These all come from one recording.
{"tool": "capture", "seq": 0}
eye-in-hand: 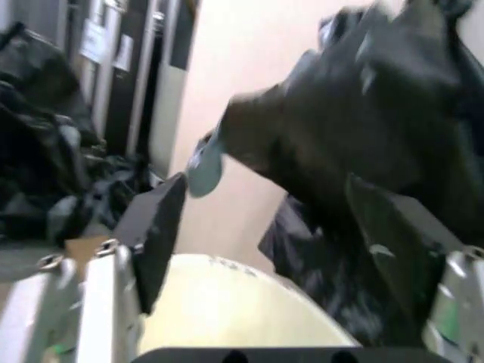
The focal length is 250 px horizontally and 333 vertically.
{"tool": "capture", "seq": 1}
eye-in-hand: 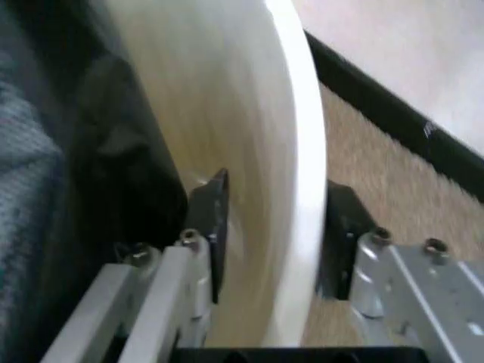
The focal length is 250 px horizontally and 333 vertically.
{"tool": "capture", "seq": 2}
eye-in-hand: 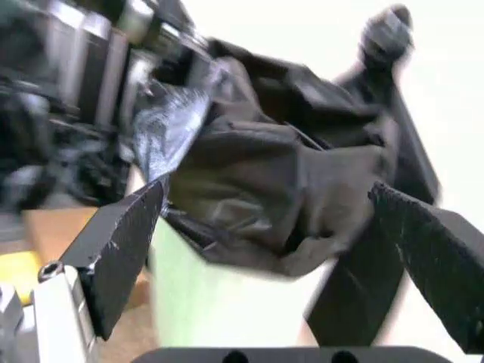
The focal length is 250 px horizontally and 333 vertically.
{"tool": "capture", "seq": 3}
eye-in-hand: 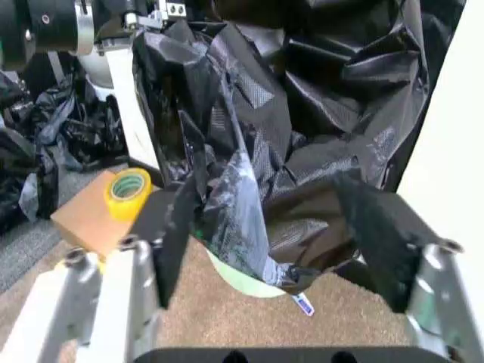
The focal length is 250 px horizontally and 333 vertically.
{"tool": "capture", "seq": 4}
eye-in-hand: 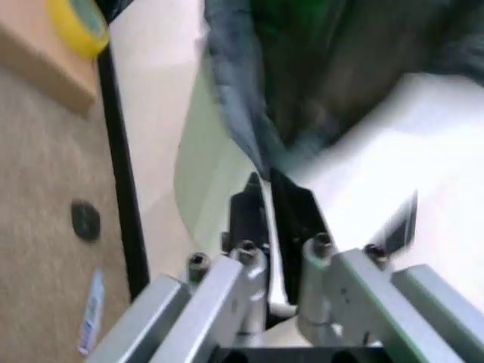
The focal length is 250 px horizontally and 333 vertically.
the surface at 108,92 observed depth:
64.3 centimeters
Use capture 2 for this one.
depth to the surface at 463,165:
35.2 centimeters
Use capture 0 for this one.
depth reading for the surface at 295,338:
31.7 centimeters
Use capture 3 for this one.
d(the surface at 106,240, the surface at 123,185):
12.3 centimeters
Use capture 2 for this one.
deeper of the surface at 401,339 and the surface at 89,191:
the surface at 89,191
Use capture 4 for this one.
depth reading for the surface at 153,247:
53.2 centimeters
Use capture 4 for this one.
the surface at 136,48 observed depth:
69.6 centimeters
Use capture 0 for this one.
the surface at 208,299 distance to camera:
33.1 centimeters
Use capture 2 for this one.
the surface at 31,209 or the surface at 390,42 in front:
the surface at 390,42
